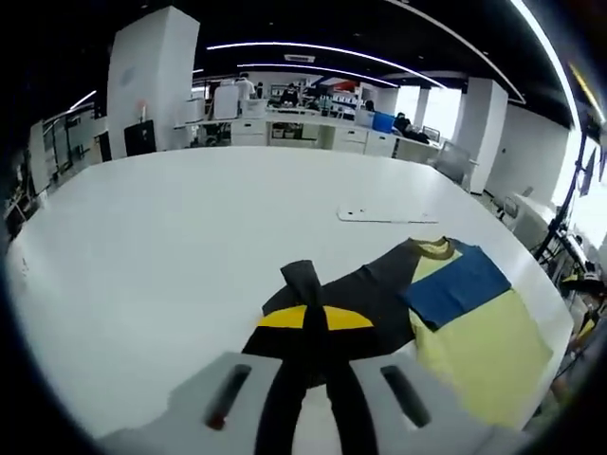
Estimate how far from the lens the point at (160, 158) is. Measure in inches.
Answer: About 28.3 in.
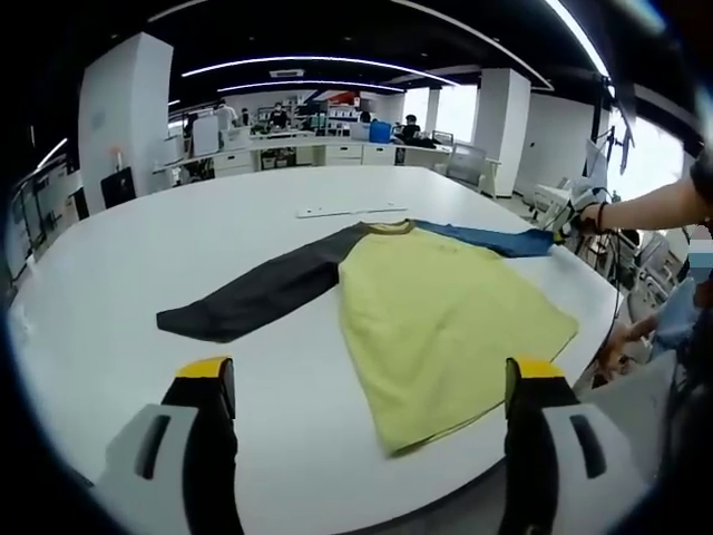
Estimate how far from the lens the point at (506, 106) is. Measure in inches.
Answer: About 121.0 in.
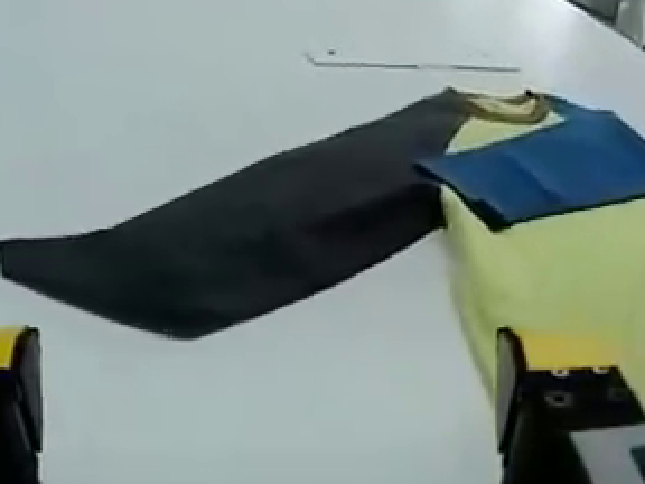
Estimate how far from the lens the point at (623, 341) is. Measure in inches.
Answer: About 10.6 in.
